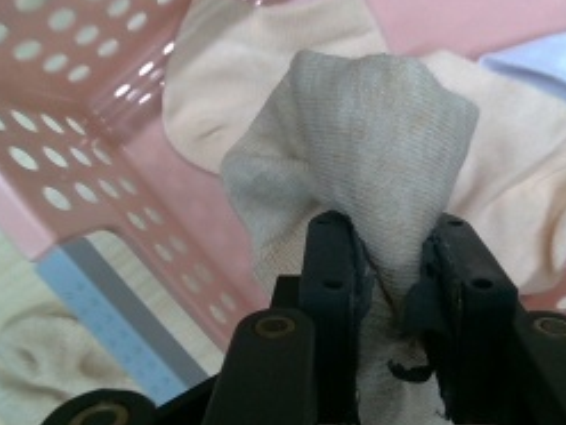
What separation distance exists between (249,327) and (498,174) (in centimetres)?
14.6

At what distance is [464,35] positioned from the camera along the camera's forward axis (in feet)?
0.669

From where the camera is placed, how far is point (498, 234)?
18.7 centimetres

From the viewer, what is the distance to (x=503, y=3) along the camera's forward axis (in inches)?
7.93

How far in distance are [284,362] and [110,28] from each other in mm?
166

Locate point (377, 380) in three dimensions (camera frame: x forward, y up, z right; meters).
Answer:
(0.090, -0.031, 0.018)

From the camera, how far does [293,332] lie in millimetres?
69

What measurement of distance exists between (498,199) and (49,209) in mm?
155

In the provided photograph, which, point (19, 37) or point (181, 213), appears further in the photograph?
point (181, 213)

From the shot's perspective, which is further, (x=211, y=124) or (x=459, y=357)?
(x=211, y=124)

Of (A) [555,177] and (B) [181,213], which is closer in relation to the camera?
(A) [555,177]

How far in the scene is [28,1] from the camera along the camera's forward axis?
15.4cm

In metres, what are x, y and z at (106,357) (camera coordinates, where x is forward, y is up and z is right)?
(0.233, -0.066, -0.079)

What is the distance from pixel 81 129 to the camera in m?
0.205

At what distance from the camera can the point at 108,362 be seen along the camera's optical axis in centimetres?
23.3

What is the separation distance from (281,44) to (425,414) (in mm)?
158

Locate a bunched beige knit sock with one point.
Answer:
(361, 145)

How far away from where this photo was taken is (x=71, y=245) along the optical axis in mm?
148
